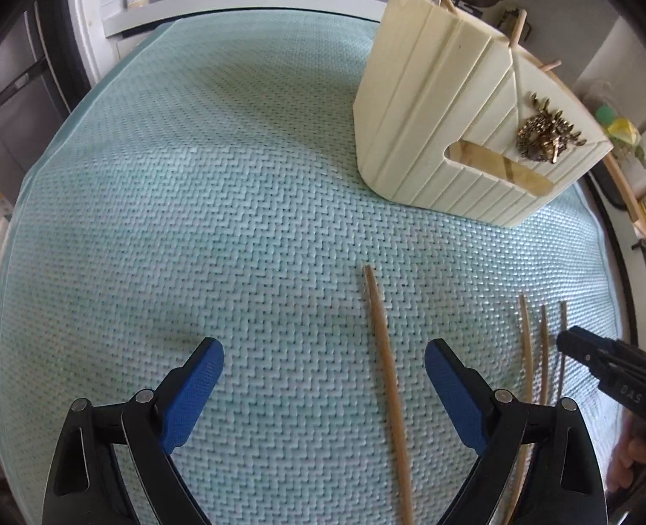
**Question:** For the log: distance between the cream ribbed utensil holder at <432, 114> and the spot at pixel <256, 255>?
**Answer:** Estimated: 11.8 cm.

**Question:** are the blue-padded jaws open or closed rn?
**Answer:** They're open, with a wide gap between the two blue pads.

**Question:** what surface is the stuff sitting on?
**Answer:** It's on a light teal woven mat.

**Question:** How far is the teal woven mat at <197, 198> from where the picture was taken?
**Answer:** It's 14.8 cm away.

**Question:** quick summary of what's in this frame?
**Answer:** A black gripper with blue pads is over a pale woven mat with thin wooden sticks and a cream ribbed container, and part of a hand shows at the right edge.

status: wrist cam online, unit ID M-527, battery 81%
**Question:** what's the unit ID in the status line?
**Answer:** The unit ID is M-527.

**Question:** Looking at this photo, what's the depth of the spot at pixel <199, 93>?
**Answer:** Roughly 18.9 cm from the viewpoint.

